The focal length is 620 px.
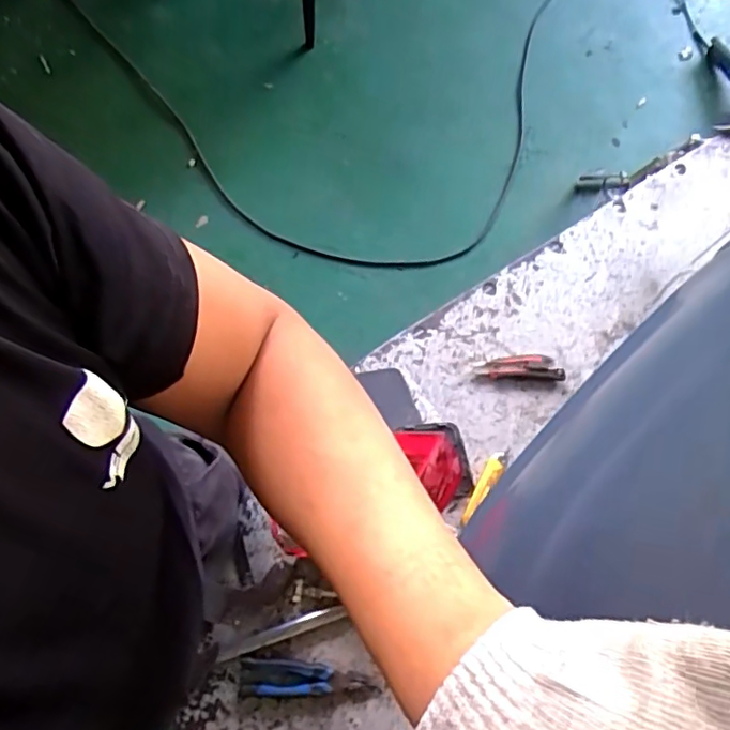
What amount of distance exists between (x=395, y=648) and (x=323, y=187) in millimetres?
1526

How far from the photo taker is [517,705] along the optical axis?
228mm

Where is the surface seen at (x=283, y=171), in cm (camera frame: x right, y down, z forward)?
(-21.7, -51.2, 164.8)

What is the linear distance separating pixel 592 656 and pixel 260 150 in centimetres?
162.5

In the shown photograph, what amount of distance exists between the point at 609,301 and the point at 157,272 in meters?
0.955

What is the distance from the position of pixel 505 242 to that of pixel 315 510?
147.3 cm

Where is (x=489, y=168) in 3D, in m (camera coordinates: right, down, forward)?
(0.354, -0.558, 1.766)

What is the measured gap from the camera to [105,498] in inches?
11.57

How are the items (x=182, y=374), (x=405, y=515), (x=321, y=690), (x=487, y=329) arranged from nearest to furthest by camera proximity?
(x=405, y=515), (x=182, y=374), (x=321, y=690), (x=487, y=329)

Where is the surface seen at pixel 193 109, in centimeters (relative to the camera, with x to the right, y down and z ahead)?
(-46.4, -68.9, 167.8)

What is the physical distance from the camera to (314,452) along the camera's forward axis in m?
0.337

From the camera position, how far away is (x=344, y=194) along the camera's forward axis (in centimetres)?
169.1

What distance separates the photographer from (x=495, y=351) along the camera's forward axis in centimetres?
106.7

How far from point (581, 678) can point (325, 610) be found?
0.773m

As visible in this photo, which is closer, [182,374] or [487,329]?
[182,374]

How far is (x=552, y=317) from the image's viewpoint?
1.094m

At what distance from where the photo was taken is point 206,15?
5.757 ft

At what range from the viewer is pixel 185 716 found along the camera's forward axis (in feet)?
2.957

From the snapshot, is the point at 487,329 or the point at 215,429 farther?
the point at 487,329

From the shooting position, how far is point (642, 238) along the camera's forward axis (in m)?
1.129

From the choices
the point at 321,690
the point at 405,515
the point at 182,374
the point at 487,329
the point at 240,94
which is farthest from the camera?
the point at 240,94

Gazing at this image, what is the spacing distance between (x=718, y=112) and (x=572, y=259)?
1.149m

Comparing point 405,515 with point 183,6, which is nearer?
point 405,515
